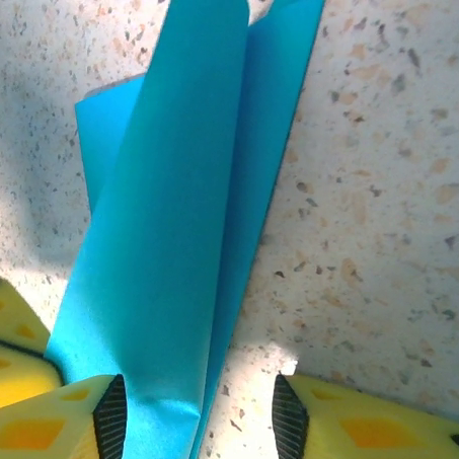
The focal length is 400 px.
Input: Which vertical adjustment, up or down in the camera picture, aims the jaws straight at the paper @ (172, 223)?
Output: up
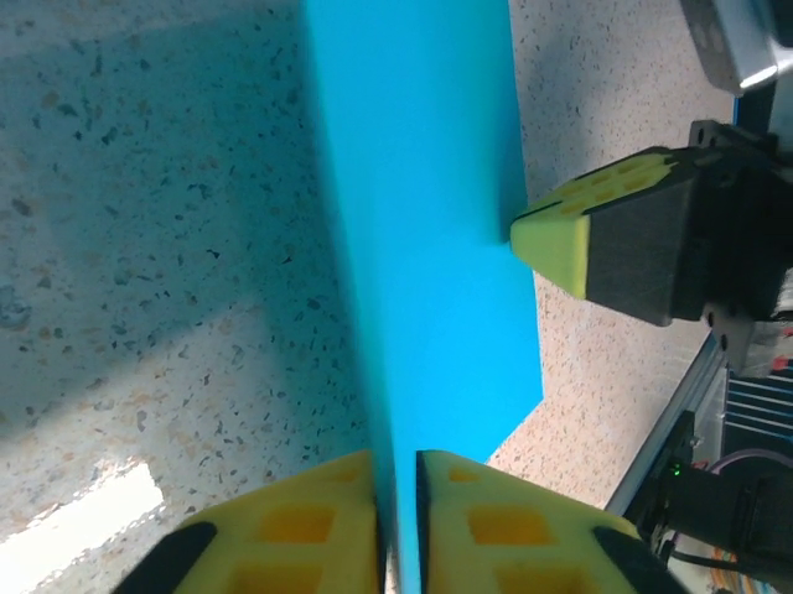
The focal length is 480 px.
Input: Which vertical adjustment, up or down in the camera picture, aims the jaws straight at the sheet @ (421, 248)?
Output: up
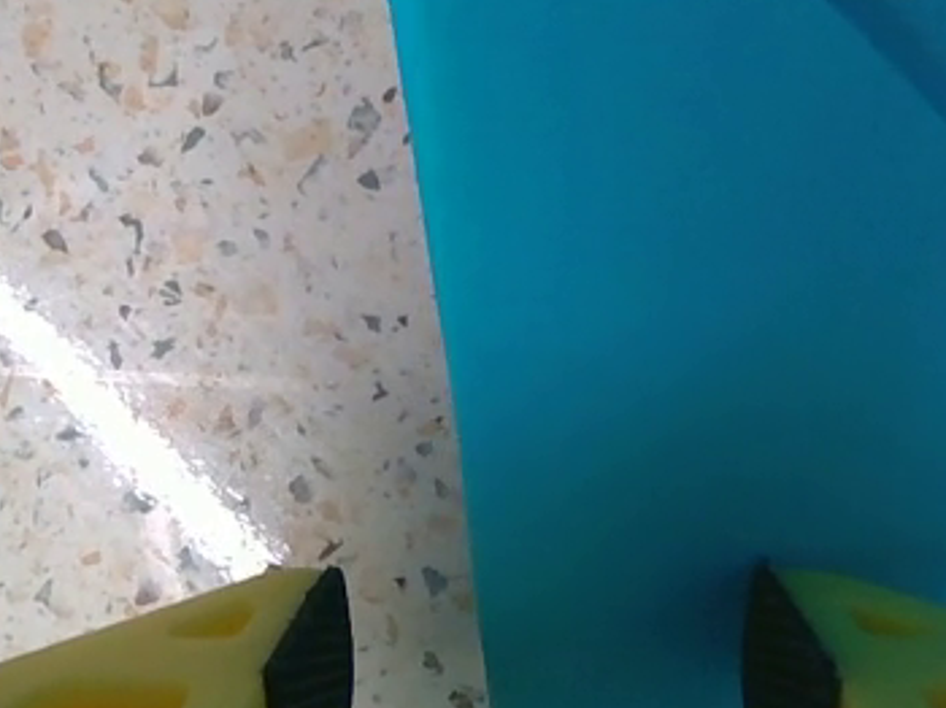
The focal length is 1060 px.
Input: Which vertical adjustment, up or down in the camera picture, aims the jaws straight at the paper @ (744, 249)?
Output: up
